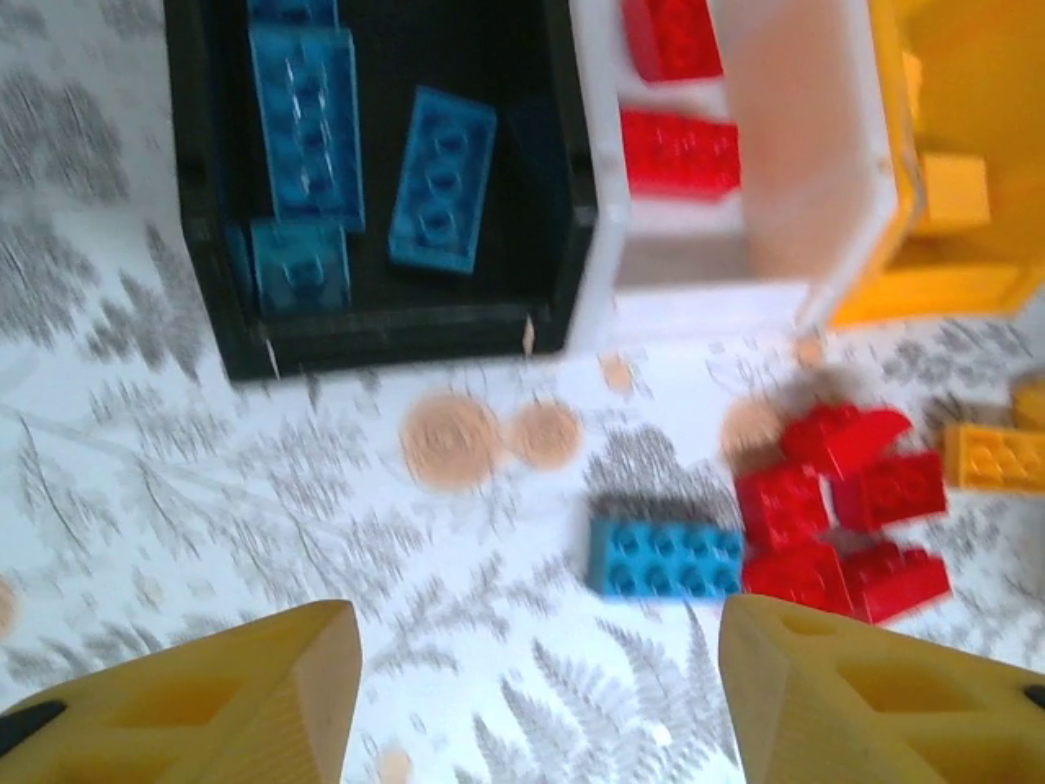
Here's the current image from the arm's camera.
Which is farther out, the black container or the blue lego seen at (302, 66)?
The black container.
Length of the blue brick seen at (436, 216)? Round it. Don't use digits.
Seven centimetres.
Can you estimate how wide the blue brick seen at (436, 216) actually is? Round it. Don't use digits.
Three centimetres.
Any idea how far the blue brick seen at (436, 216) is from the blue lego seen at (302, 66)? Round it. Don't use digits.
Seven centimetres.
